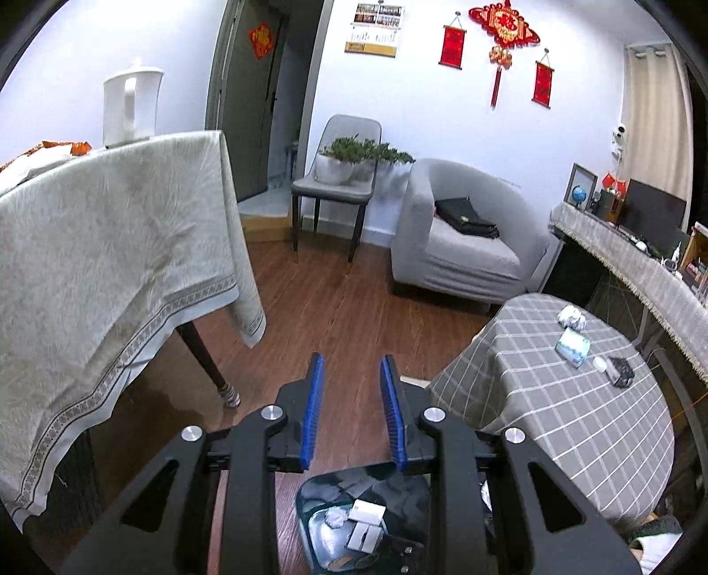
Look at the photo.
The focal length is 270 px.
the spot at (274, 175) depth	287 centimetres
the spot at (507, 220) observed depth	125 centimetres
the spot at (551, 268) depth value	139 centimetres
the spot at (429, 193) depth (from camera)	103 centimetres
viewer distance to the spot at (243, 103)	179 centimetres
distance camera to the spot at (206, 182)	33 centimetres
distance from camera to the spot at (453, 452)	6 centimetres
